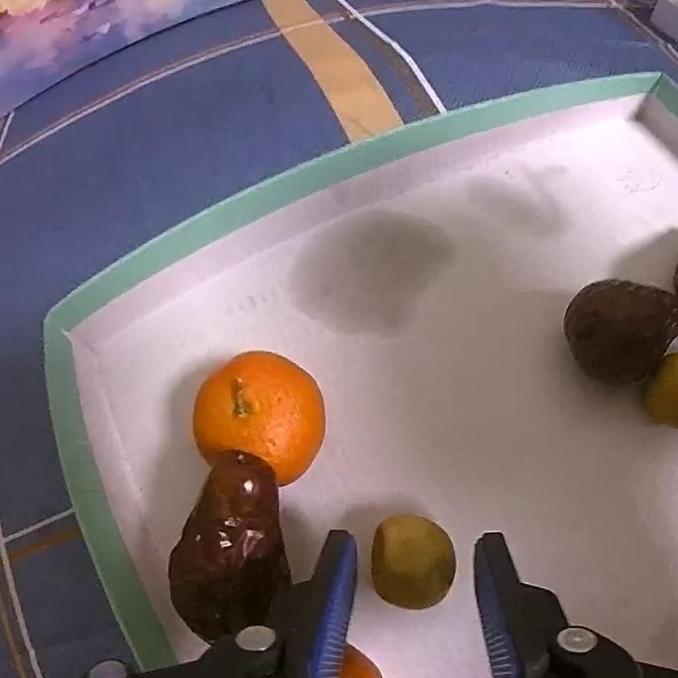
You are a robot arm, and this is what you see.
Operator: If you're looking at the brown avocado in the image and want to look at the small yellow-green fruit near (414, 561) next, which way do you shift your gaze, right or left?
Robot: right
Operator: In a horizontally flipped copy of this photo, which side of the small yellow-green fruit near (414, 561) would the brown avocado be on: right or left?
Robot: right
